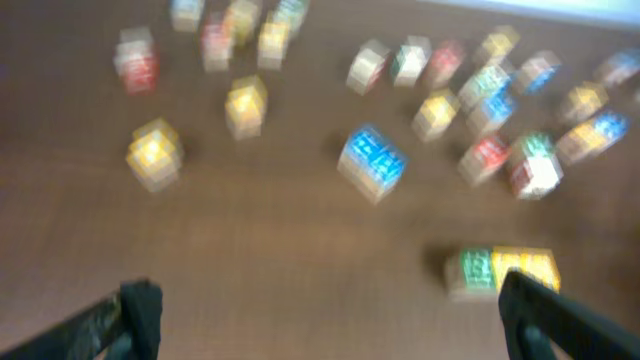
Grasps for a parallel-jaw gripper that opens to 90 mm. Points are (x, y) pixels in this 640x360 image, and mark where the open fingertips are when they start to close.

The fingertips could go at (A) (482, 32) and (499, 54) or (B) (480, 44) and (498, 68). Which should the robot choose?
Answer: B

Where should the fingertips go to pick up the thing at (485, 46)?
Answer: [[476, 60], [508, 60]]

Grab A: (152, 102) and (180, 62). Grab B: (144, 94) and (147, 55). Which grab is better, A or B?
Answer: B

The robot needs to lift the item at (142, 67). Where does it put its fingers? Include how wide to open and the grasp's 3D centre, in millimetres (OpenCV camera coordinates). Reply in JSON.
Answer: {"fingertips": [[114, 80], [164, 69]], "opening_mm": 56, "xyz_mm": [-214, -126, 382]}

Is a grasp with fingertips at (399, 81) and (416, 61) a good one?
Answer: Yes

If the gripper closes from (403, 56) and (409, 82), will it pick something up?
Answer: Yes

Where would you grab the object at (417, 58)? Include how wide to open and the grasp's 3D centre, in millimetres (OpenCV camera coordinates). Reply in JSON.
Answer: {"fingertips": [[385, 61], [425, 77]], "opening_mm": 60, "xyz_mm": [121, -158, 460]}

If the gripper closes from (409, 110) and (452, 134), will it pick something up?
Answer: Yes

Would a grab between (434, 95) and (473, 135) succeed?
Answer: No

